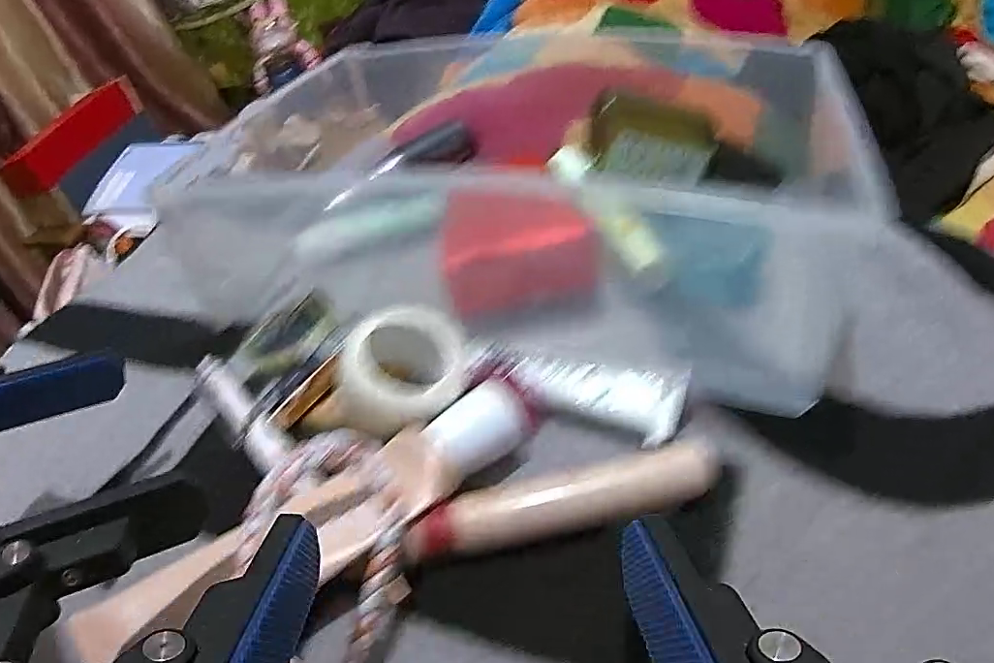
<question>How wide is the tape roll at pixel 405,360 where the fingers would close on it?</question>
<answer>Best guess: 3.7cm.</answer>
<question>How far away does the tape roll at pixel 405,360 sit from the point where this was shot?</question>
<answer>Looks like 18.3cm.</answer>
